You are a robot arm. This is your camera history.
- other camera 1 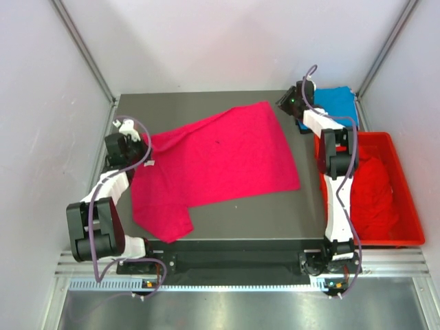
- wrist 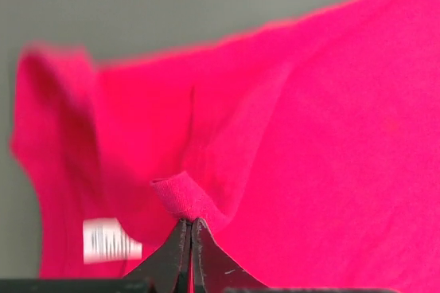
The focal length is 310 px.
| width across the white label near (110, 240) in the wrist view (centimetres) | 3.5 |
